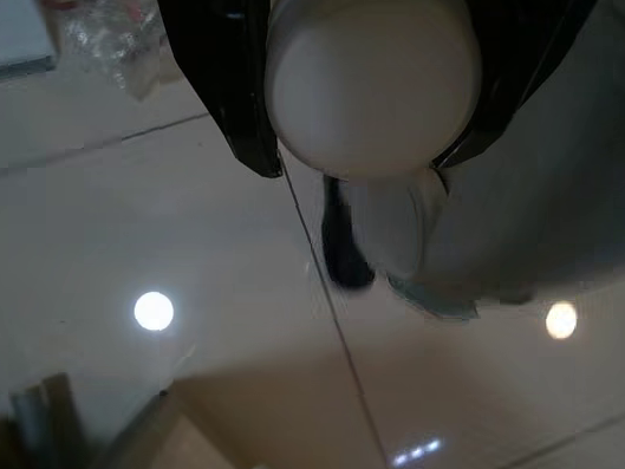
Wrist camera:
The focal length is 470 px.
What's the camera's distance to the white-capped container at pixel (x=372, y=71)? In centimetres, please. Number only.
7.2
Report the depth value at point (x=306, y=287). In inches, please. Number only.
23.8
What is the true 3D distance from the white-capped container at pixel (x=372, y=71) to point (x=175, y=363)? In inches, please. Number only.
22.2
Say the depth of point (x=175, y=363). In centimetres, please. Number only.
57.4
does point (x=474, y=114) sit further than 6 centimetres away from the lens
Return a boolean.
true
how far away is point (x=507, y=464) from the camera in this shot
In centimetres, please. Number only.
63.9
